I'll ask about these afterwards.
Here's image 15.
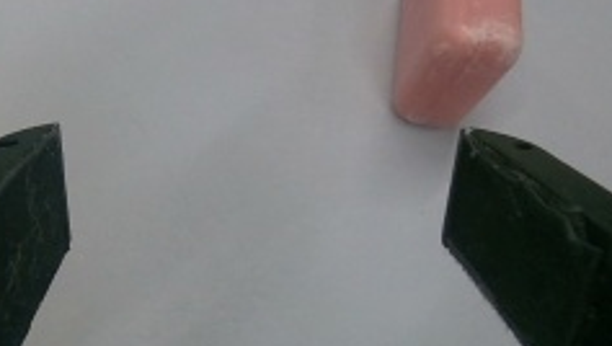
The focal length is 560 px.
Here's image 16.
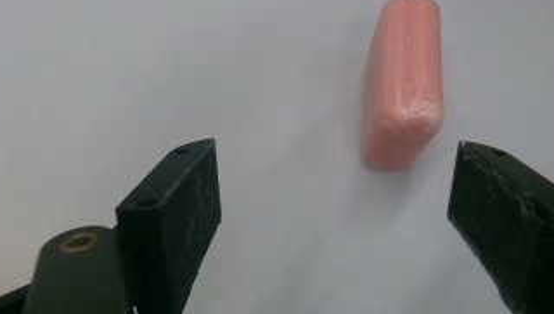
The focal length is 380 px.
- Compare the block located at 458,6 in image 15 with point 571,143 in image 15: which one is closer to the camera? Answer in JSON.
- {"answer": "block located at 458,6 in image 15"}
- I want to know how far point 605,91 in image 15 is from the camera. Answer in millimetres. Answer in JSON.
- {"answer_mm": 259}
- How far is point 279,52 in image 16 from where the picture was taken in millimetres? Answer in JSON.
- {"answer_mm": 236}
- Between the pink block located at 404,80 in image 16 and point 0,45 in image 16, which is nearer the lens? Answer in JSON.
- {"answer": "pink block located at 404,80 in image 16"}
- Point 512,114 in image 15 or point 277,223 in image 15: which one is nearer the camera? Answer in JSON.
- {"answer": "point 277,223 in image 15"}
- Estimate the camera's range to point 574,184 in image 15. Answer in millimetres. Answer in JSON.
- {"answer_mm": 90}
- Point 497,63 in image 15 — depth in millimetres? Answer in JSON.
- {"answer_mm": 193}
